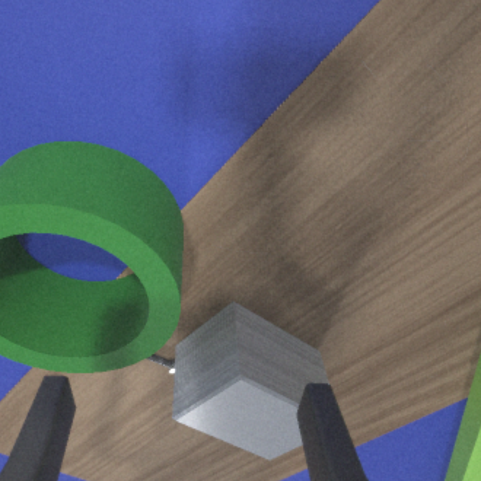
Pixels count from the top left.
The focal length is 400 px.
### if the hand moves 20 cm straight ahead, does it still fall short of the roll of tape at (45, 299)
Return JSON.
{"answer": false}

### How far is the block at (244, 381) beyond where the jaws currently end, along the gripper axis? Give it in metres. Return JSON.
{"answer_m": 0.048}

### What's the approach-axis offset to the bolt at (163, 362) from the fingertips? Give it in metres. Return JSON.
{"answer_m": 0.091}

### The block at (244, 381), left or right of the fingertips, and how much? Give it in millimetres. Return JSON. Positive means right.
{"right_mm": 27}

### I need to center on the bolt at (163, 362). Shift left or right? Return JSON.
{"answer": "left"}

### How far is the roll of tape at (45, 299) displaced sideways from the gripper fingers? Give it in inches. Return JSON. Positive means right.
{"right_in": -3.0}

